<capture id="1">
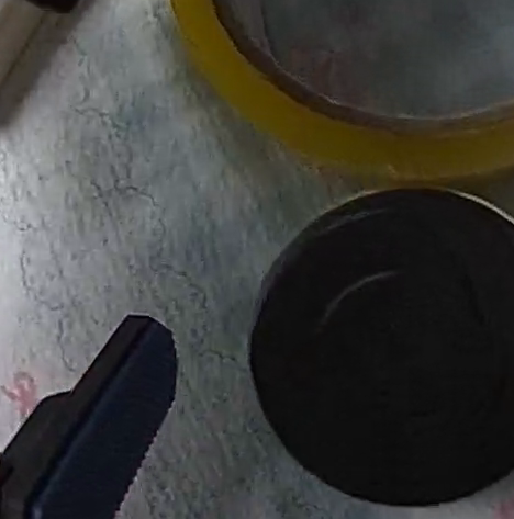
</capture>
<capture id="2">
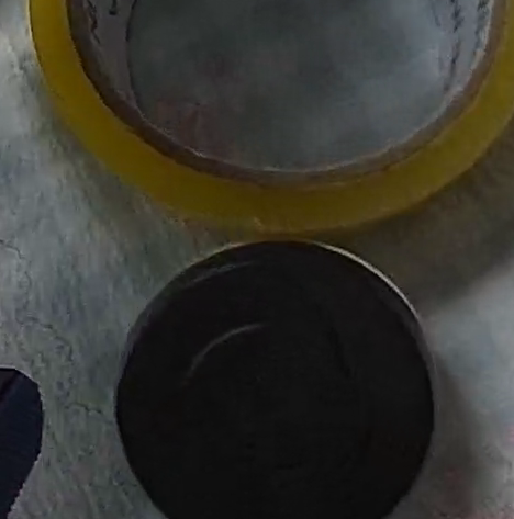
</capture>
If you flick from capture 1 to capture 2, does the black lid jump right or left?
Left.
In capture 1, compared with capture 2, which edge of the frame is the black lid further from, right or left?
Left.
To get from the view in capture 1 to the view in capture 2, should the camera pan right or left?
Right.
